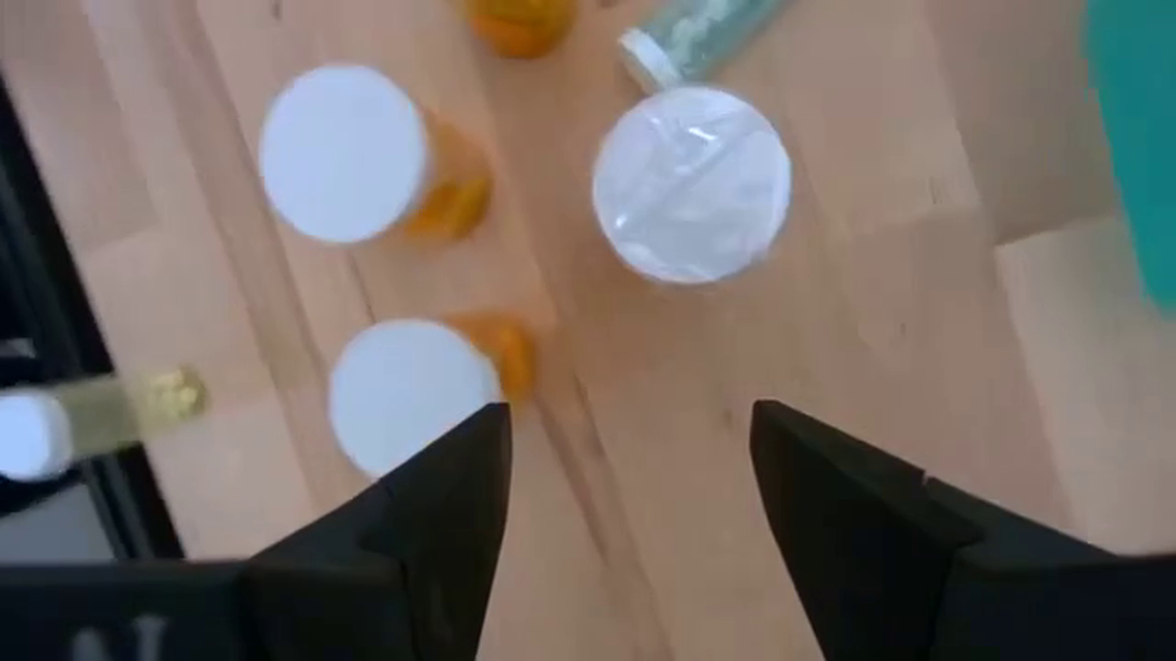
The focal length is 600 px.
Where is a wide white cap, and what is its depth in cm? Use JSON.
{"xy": [344, 134], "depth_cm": 15.0}
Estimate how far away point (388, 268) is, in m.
0.22
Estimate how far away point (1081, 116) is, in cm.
18.2
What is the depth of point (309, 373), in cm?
23.2
